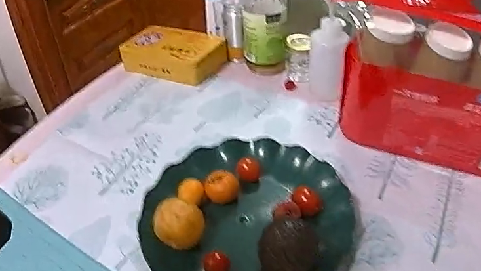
<question>Which would need a smaller patch of clear table to be put down, the green scalloped plate at 234,225 or the yellowish round fruit at 179,222?</question>
<answer>the yellowish round fruit</answer>
<question>Set down on a tray, which would leave more free space on it, the yellowish round fruit at 179,222 or the green scalloped plate at 234,225?</question>
<answer>the yellowish round fruit</answer>
